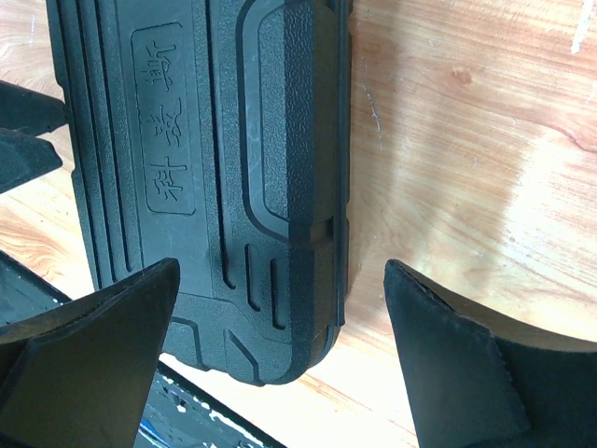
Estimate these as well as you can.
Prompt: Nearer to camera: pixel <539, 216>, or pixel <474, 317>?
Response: pixel <474, 317>

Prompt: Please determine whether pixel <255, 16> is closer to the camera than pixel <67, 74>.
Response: yes

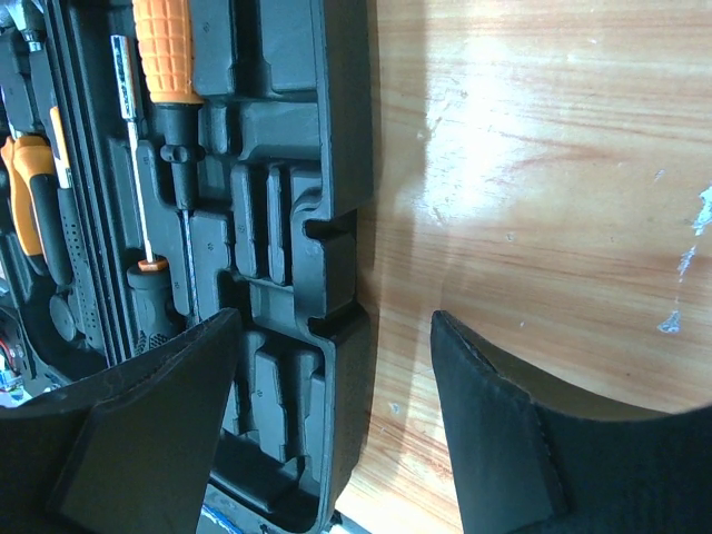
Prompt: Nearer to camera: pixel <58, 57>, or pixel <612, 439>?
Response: pixel <612, 439>

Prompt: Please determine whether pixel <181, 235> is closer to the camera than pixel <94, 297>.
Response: yes

